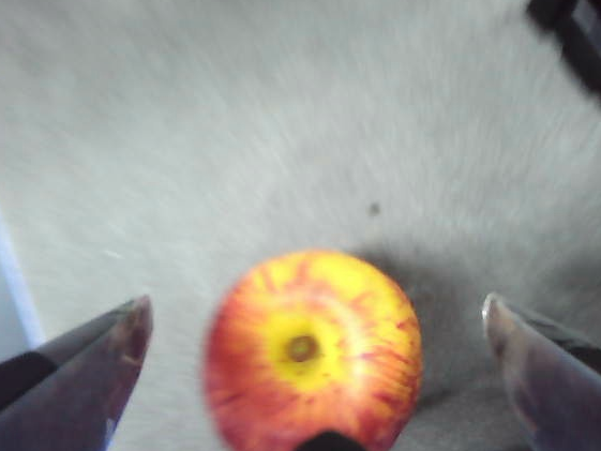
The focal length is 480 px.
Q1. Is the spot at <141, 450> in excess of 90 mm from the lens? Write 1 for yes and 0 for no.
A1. 1

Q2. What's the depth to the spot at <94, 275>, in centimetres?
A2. Close to 21.1 cm.

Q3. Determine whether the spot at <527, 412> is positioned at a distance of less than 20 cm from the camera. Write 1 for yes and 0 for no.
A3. 1

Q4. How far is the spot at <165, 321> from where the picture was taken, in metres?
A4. The camera is 0.204 m from the spot at <165, 321>.

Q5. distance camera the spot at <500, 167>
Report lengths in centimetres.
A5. It's about 20.1 cm away.

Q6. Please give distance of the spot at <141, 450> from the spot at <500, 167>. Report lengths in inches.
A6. Around 7.3 in.

